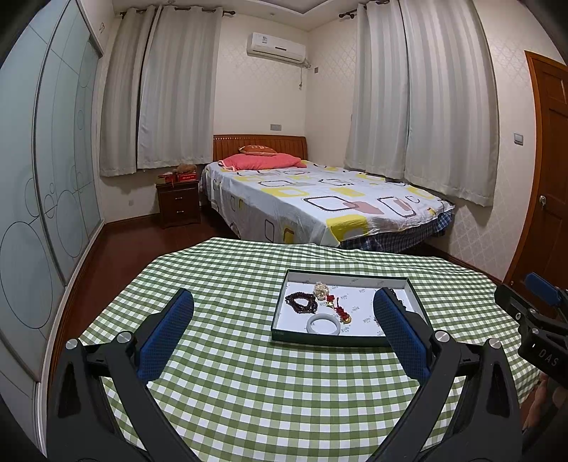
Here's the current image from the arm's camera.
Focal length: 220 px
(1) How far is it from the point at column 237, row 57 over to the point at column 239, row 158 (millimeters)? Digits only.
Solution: 1459
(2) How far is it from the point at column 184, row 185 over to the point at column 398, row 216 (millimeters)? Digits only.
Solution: 1969
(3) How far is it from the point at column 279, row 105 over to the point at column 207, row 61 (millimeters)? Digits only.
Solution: 1195
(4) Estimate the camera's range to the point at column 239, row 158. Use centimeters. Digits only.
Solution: 229.0
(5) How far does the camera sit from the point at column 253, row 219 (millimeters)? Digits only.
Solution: 1298
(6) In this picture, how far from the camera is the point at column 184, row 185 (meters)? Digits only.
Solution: 2.065
